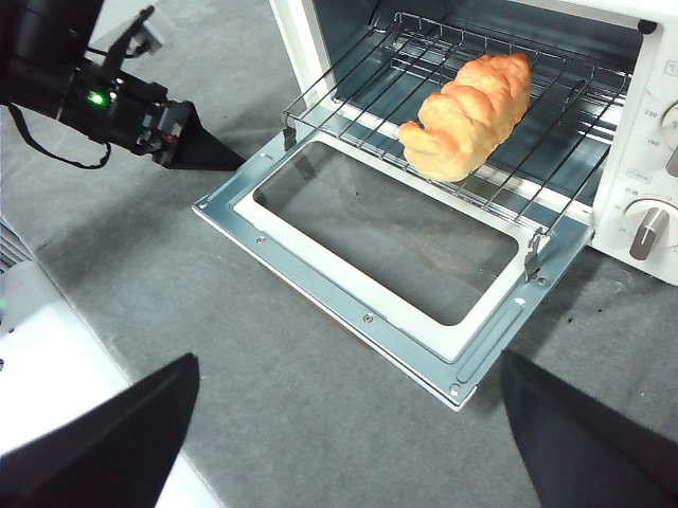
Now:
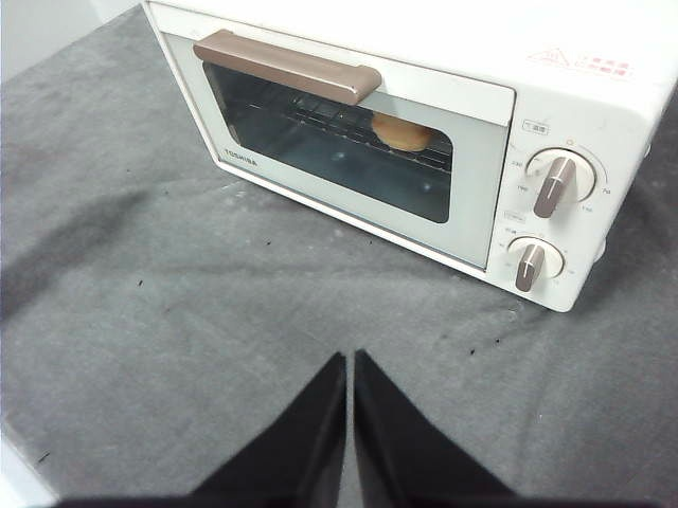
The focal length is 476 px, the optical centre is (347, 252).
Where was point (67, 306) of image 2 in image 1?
[168, 243]
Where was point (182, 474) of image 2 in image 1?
[268, 408]
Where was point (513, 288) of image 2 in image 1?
[625, 256]
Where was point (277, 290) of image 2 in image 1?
[364, 242]
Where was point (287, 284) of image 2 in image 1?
[375, 236]
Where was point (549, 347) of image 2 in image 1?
[659, 323]
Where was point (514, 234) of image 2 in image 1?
[635, 195]
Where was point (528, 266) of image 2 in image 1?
[648, 231]
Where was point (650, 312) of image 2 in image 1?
out of view
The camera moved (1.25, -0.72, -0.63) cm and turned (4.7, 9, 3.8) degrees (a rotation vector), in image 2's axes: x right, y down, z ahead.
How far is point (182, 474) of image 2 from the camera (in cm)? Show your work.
In image 1: (268, 408)
Lens distortion: small
Corrected for the turn = (268, 408) rotated by (-4.7, -9, -3.8) degrees = (197, 468)
Disparity in x = 197 - 182 = 15 px
Pixels from centre = 197 - 347 = -150 px
Depth = (focal length * move right - pixels from centre * move ahead) / disparity = (476 * 1.25 - (-150) * (-0.63)) / 15 = (595 - 94.5) / 15 = 500.5 / 15 = 33.4 cm
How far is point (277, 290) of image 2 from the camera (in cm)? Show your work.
In image 1: (364, 242)
Lens distortion: small
Corrected for the turn = (364, 242) rotated by (-4.7, -9, -3.8) degrees = (290, 283)
Disparity in x = 290 - 277 = 13 px
Pixels from centre = 290 - 347 = -57 px
Depth = (focal length * move right - pixels from centre * move ahead) / disparity = (476 * 1.25 - (-57) * (-0.63)) / 13 = (595 - 35.91) / 13 = 559.09 / 13 = 43.0 cm
